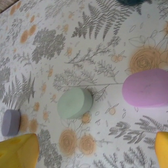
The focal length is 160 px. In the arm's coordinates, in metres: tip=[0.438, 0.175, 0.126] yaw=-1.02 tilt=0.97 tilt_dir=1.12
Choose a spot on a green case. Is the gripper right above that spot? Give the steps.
Green case: at (75, 103)
Going straight down, the gripper lands at: (158, 136)
Offset right in the image ≈ -0.104 m
Offset up in the image ≈ 0.047 m
Image right, in the arm's axes = (cos(yaw), sin(yaw)) = (cos(-1.02), sin(-1.02)) = (0.523, -0.852)
Image up, in the arm's axes = (-sin(yaw), cos(yaw)) = (0.852, 0.523)
Move = offset right × image right + offset up × image up = -0.104 × (0.523, -0.852) + 0.047 × (0.852, 0.523) = (-0.014, 0.113) m
New position = tip + move = (0.438, 0.175) + (-0.014, 0.113) = (0.424, 0.288) m
Distance to move = √((-0.014)² + 0.113²) = 0.114 m
Lined up (within 0.02 m)? 0.114 ≥ 0.02, so no
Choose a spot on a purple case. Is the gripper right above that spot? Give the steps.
Purple case: at (149, 87)
Going straight down, the gripper lands at: (158, 136)
Offset right in the image ≈ 0.007 m, after correcting for the viewing angle (in raw pixels, the point is left of the landing spot)
Offset up in the image ≈ 0.050 m
Image right, in the arm's axes = (cos(yaw), sin(yaw)) = (cos(-1.02), sin(-1.02)) = (0.523, -0.852)
Image up, in the arm's axes = (-sin(yaw), cos(yaw)) = (0.852, 0.523)
Move = offset right × image right + offset up × image up = 0.007 × (0.523, -0.852) + 0.050 × (0.852, 0.523) = (0.046, 0.020) m
New position = tip + move = (0.438, 0.175) + (0.046, 0.020) = (0.484, 0.195) m
Distance to move = √(0.046² + 0.020²) = 0.050 m
Lined up (within 0.02 m)? 0.050 ≥ 0.02, so no
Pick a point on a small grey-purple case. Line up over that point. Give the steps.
Small grey-purple case: at (11, 122)
Going straight down, the gripper lands at: (158, 136)
Offset right in the image ≈ -0.298 m
Offset up in the image ≈ 0.031 m
Image right, in the arm's axes = (cos(yaw), sin(yaw)) = (cos(-1.02), sin(-1.02)) = (0.523, -0.852)
Image up, in the arm's axes = (-sin(yaw), cos(yaw)) = (0.852, 0.523)
Move = offset right × image right + offset up × image up = -0.298 × (0.523, -0.852) + 0.031 × (0.852, 0.523) = (-0.129, 0.270) m
New position = tip + move = (0.438, 0.175) + (-0.129, 0.270) = (0.309, 0.445) m
Distance to move = √((-0.129)² + 0.270²) = 0.299 m
Already lined up (within 0.02 m)? 0.299 ≥ 0.02, so no
